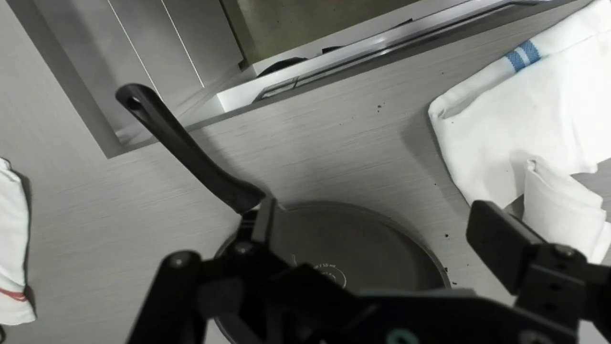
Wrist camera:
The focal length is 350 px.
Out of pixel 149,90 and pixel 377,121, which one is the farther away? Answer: Pixel 377,121
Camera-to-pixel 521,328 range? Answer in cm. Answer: 7.5 centimeters
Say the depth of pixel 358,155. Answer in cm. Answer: 41.8 centimeters
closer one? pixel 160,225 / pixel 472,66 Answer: Pixel 472,66
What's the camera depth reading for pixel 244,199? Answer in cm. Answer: 40.8 centimeters
